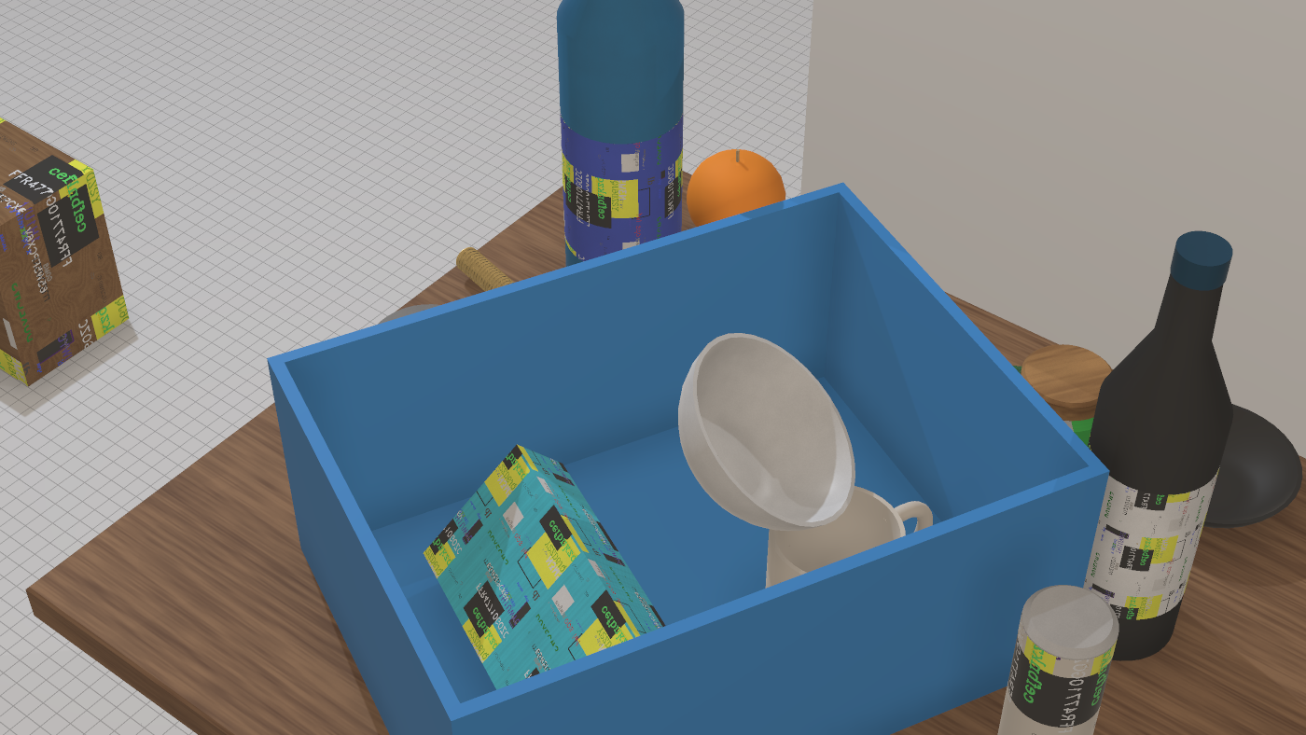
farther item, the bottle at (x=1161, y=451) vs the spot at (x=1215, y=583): the spot at (x=1215, y=583)
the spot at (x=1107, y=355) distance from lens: 1.83 m
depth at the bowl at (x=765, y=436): 1.22 m
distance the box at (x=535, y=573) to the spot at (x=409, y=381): 0.15 m
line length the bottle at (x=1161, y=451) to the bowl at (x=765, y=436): 0.25 m
